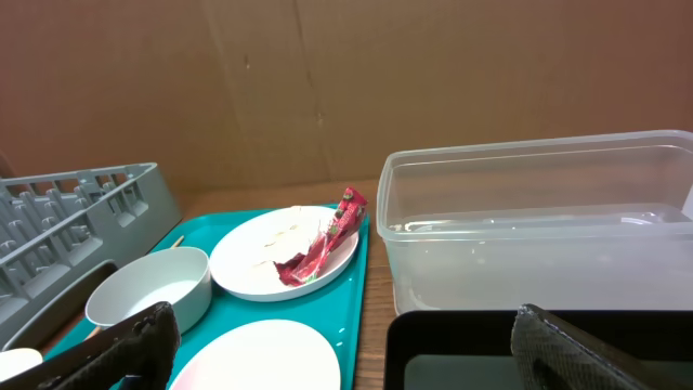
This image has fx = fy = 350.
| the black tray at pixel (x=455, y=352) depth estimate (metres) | 0.29 |
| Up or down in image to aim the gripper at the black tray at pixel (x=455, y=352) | down |
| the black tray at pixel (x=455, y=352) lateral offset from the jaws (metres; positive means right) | +0.09 |
